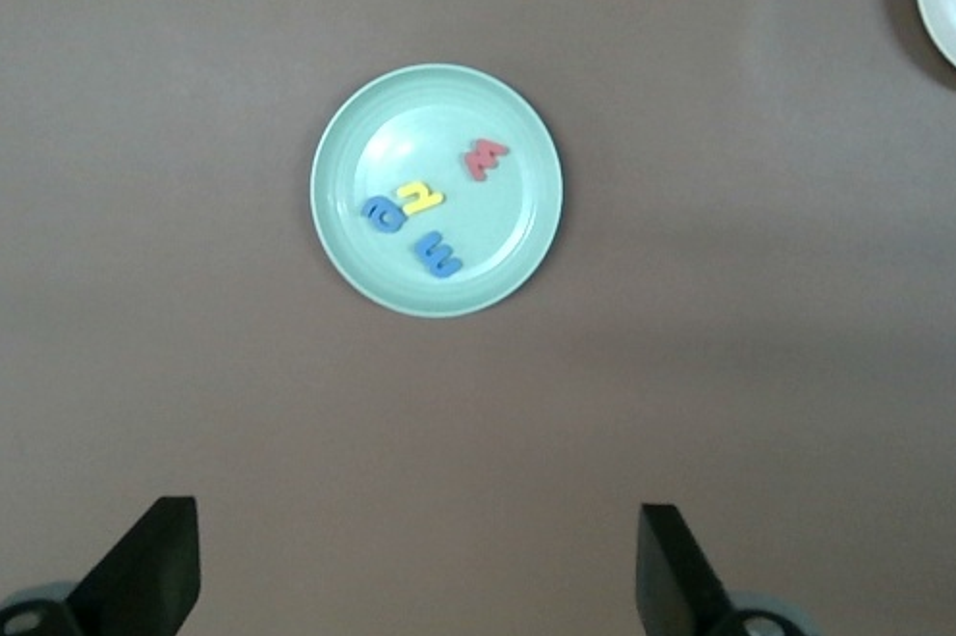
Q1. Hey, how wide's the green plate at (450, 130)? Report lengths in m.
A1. About 0.198m.

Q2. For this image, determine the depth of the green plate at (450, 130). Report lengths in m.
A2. About 0.602m.

